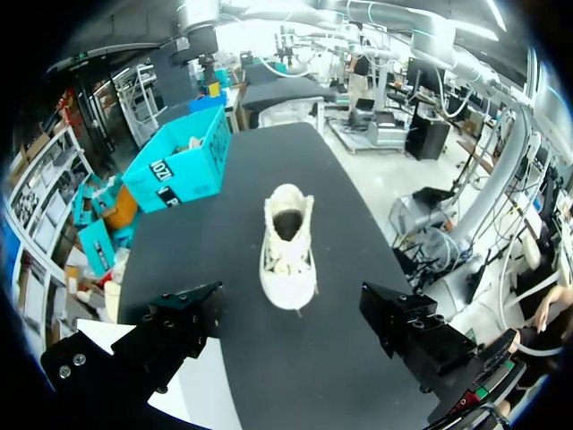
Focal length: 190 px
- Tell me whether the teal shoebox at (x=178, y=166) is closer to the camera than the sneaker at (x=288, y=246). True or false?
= False
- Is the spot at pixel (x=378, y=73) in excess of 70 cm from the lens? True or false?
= True
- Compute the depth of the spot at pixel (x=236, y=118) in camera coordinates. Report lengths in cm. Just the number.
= 133.0
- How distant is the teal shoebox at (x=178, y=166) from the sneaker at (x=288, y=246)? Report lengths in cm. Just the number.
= 35.4
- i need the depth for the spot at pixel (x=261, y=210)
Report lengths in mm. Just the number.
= 459
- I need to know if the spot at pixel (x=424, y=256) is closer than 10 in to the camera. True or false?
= False
